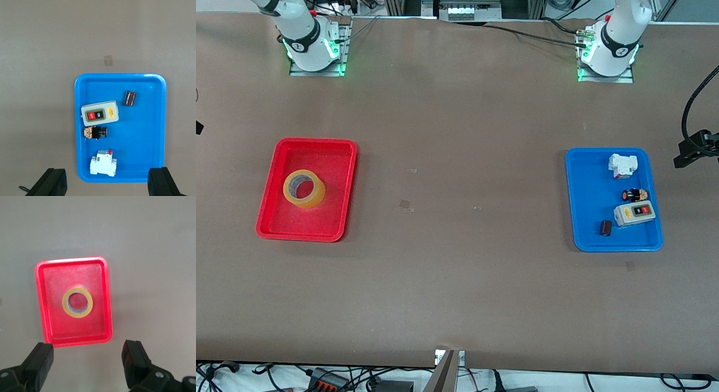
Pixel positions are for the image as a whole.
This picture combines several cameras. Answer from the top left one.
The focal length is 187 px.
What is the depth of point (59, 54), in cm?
54.9
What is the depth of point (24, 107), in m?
0.57
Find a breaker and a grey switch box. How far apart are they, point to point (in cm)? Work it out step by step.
Breaker: at (104, 163), depth ≈ 55.5 cm
Grey switch box: at (100, 113), depth ≈ 51.4 cm
Difference in the image plane ≈ 15.0 cm
Depth difference = 55.5 − 51.4 = 4.1 cm
Straight-line distance = √(difference in the image plane² + depth difference²) = √(15.0² + 4.1²) = 15.6 cm
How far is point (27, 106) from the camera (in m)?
0.57
